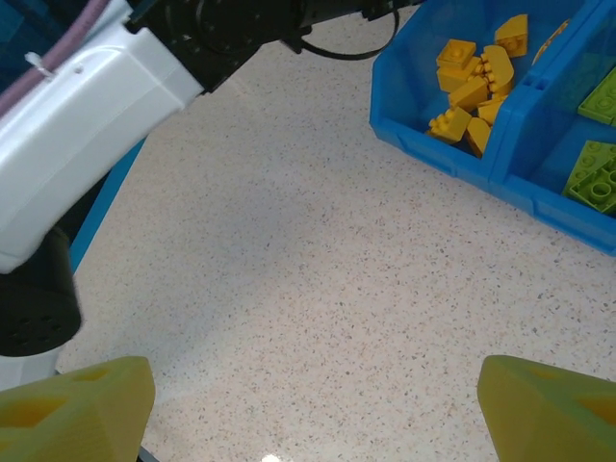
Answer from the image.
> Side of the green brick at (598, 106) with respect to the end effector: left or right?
right
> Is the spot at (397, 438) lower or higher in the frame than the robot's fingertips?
lower
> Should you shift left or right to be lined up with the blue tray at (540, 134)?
right
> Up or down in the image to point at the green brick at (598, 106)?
up
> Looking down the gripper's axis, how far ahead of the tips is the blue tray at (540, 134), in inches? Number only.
10.6
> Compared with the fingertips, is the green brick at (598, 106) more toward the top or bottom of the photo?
top
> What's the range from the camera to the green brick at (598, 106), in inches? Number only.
14.2
